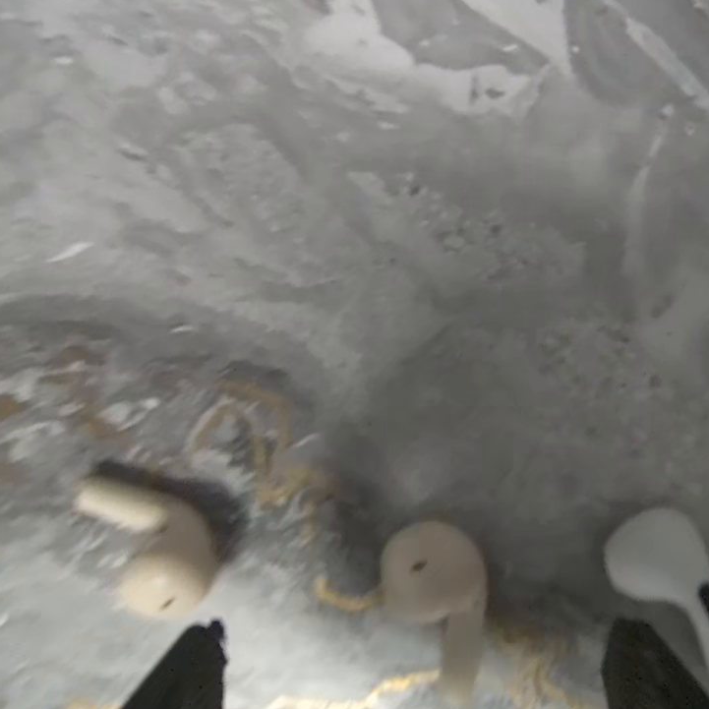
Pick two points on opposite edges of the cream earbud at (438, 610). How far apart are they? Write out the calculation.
Actual span ≈ 1.9 cm
Edge pixels: (383, 607), (487, 613)
Apparent span = √((487 − 383)² + (613 − 607)²) = 104 px
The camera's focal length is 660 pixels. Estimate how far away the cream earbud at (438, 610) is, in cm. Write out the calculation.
Distance = focal length × actual span / apparent span = 660 × 1.9 / 104 = 12.1 cm
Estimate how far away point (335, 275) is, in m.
0.13
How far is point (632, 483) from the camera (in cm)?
12.1
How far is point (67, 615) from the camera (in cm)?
12.9
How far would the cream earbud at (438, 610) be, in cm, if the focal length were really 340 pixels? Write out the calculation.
Distance = focal length × actual span / apparent span = 340 × 1.9 / 104 = 6.2 cm
